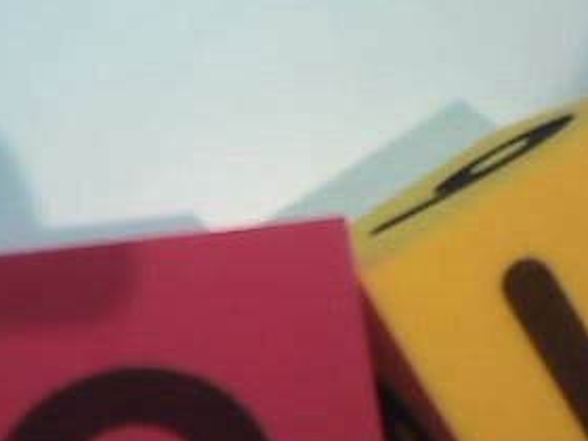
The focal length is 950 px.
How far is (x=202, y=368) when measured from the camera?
3.57 inches

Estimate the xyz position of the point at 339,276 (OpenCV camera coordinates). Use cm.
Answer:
(0.4, 0.5, 9.4)

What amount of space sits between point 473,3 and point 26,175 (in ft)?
0.258

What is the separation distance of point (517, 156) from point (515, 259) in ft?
0.061

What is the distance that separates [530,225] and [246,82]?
0.202 ft

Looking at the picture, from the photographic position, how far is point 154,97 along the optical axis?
14.7 cm

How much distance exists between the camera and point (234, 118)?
15.0 cm

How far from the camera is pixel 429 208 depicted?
0.120 m

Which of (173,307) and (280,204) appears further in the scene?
(280,204)

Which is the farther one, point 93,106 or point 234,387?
point 93,106

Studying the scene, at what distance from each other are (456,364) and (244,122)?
6.4 centimetres

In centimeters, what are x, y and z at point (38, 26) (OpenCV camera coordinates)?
(-3.9, -3.0, 14.3)

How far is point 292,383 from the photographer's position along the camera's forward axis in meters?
0.092

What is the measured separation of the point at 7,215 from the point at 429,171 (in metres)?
0.067

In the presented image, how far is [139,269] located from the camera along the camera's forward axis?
0.299 feet

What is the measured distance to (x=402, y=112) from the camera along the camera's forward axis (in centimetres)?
15.6

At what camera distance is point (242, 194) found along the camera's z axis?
149mm

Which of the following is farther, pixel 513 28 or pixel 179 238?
pixel 513 28

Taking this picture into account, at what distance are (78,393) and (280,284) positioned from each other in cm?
2.2

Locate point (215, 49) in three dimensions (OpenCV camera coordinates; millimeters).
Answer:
(-12, -27, 150)

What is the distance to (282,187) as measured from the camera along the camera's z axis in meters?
0.151
